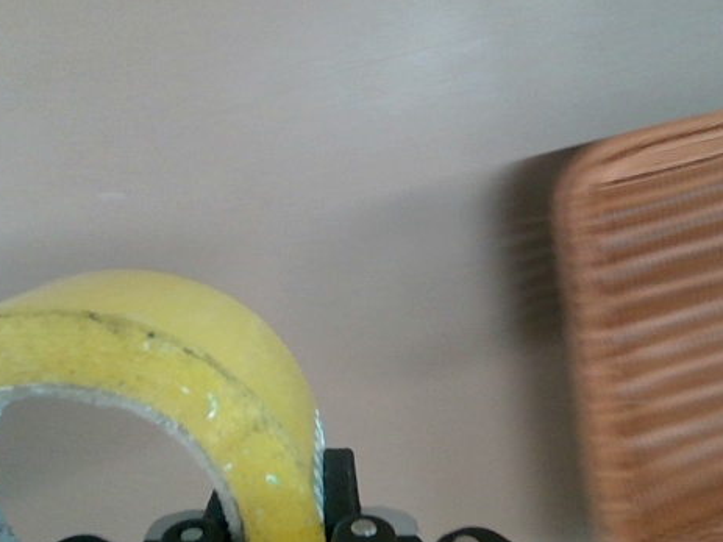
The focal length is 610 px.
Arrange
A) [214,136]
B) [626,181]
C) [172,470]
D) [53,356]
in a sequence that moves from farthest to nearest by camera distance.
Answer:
[626,181], [172,470], [214,136], [53,356]

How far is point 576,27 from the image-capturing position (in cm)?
37.5

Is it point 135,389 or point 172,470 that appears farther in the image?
point 172,470

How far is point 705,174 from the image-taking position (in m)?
0.409

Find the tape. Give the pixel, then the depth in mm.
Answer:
(139, 367), 104 mm

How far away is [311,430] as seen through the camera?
135 millimetres

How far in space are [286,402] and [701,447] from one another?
0.430m

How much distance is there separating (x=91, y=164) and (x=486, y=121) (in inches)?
9.18

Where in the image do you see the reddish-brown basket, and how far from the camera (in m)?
(701, 355), 0.435 m

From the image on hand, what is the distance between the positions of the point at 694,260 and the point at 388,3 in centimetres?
26.6

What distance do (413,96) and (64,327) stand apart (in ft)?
0.961

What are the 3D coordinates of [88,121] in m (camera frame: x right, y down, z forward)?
(-0.150, -0.083, 0.322)

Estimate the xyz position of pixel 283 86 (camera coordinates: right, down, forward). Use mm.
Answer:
(-45, -106, 343)

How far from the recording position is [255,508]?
112 millimetres

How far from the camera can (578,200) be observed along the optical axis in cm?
33.4

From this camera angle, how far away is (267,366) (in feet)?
0.429

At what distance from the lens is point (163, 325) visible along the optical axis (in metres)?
0.108

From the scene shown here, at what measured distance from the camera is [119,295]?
0.121m

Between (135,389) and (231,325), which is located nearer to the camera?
(135,389)
